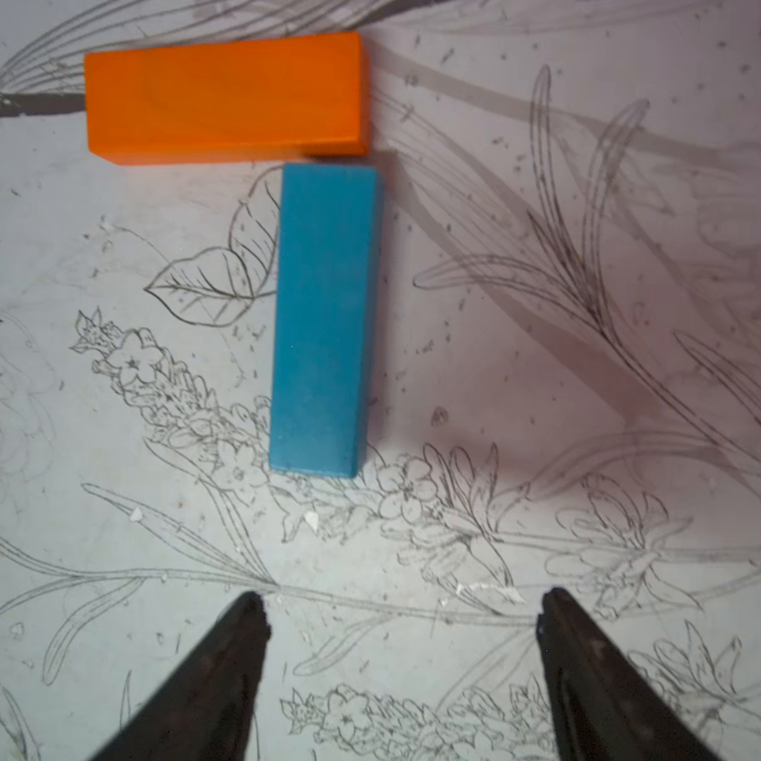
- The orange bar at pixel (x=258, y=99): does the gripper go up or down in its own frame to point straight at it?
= up
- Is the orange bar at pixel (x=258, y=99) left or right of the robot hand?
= left
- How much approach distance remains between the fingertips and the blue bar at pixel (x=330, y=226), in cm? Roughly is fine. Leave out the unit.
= 7
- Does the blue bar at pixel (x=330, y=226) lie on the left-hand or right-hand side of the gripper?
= left
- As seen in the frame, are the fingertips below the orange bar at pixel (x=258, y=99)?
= yes
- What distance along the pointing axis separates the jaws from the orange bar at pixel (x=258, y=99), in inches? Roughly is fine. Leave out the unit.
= 3
